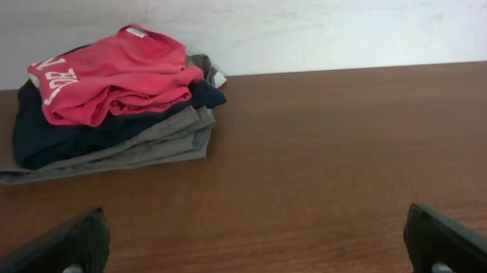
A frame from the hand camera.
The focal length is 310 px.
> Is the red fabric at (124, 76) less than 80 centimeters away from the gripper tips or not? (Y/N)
Y.
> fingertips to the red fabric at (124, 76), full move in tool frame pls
Left 17.2 centimeters, then down 5.8 centimeters, then forward 30.1 centimeters.
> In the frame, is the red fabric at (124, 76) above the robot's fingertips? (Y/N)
Y.
